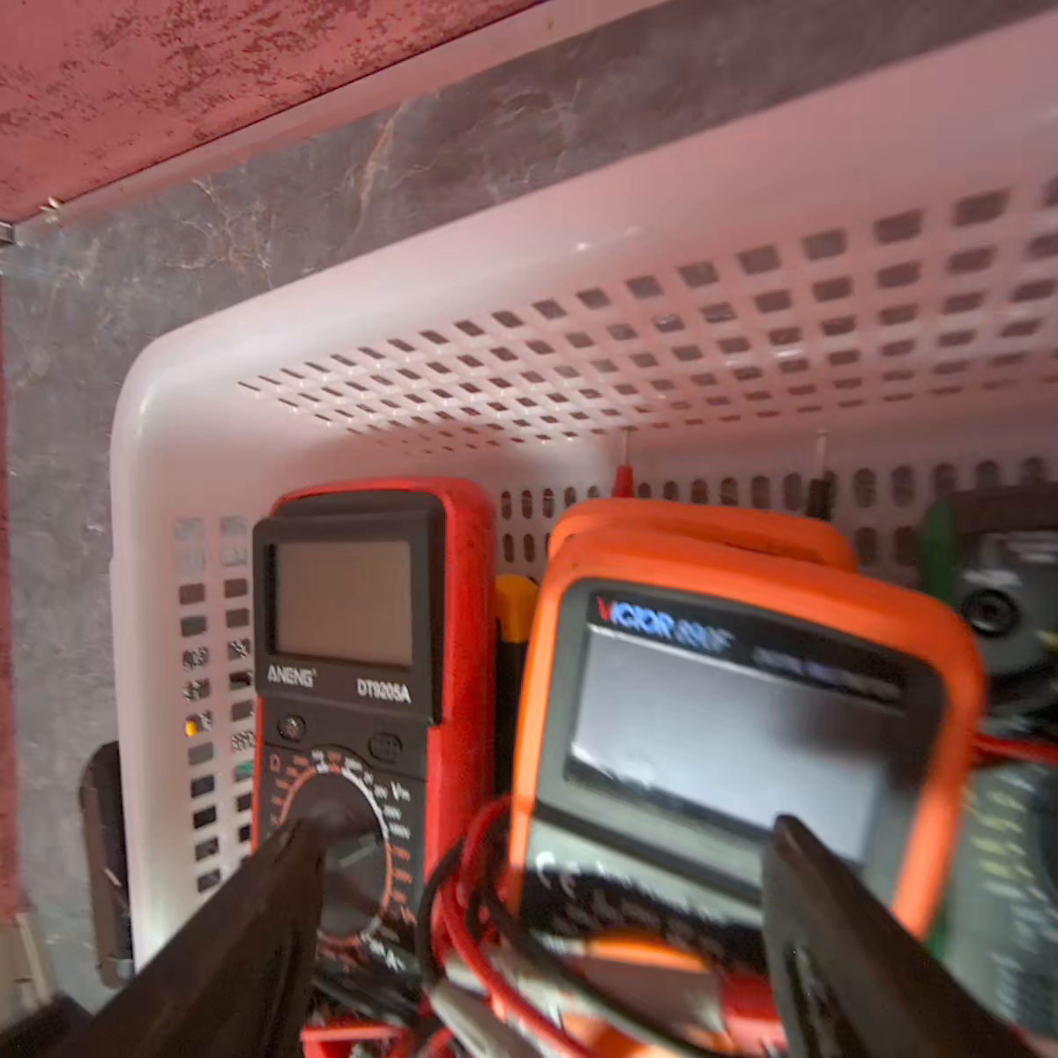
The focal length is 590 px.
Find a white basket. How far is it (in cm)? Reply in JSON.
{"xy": [1039, 255], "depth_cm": 10.0}
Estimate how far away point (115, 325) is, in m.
0.398
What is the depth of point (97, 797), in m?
0.343
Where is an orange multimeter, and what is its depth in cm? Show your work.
Position in the image: (745, 689)
Endpoints: (701, 957), (779, 557)
Size in the image = √((779 - 701)² + (957 - 557)²) = 408 px
Actual size ≈ 7.3 cm
Distance = focal length × actual size / size in the image = 590 × 7.3 / 408 = 10.6 cm
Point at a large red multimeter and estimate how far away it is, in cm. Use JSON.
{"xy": [375, 556], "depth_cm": 18.0}
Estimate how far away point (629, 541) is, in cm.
11.9
